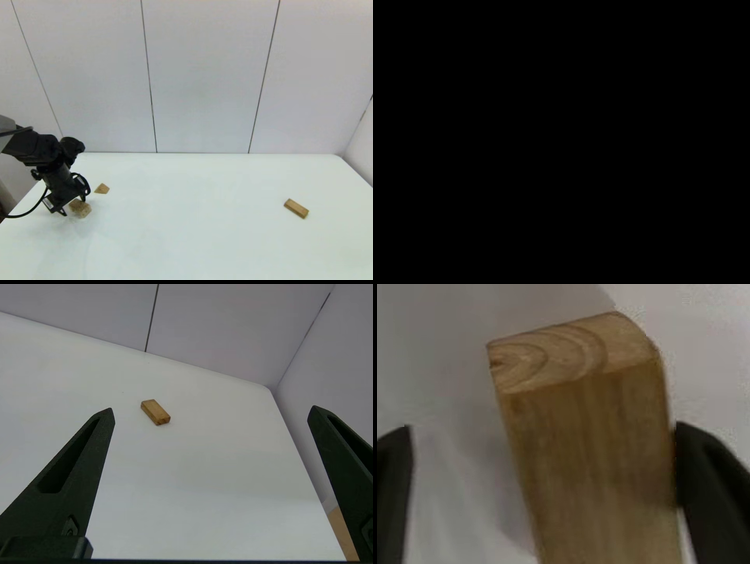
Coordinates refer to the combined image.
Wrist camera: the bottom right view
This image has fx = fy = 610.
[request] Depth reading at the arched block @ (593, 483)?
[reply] 0.121 metres
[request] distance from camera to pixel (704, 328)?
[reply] 0.139 metres
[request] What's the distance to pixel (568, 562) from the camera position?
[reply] 0.128 metres
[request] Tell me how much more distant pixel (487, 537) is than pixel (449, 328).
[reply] 0.025 metres
